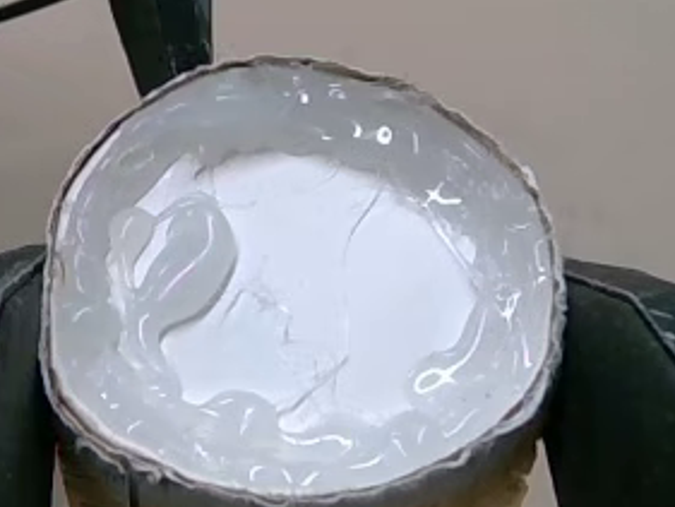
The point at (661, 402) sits 78 mm from the camera.
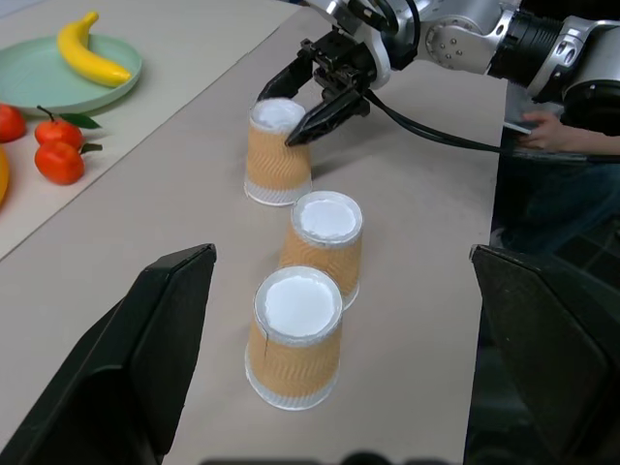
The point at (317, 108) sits 340 mm from the camera.
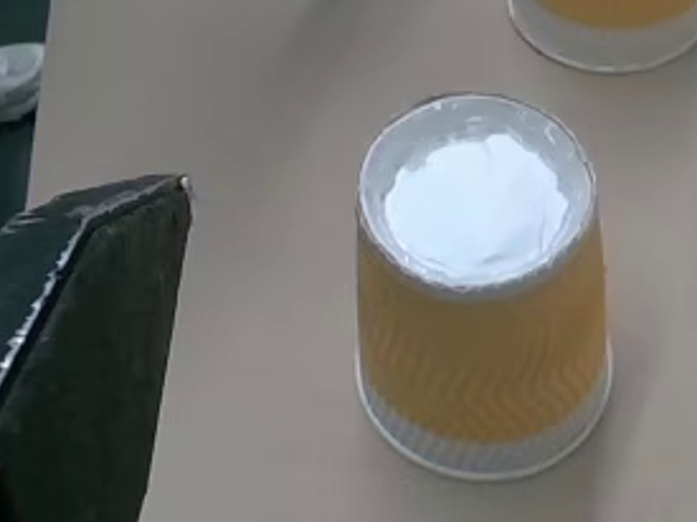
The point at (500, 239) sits 215 mm from the camera.
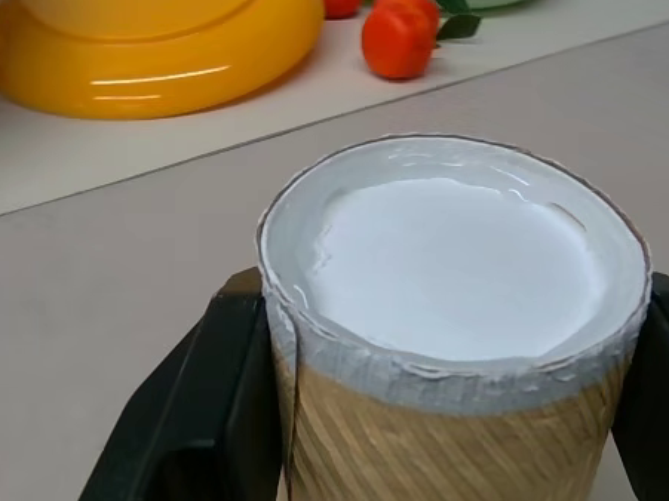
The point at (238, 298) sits 85 mm from the camera.
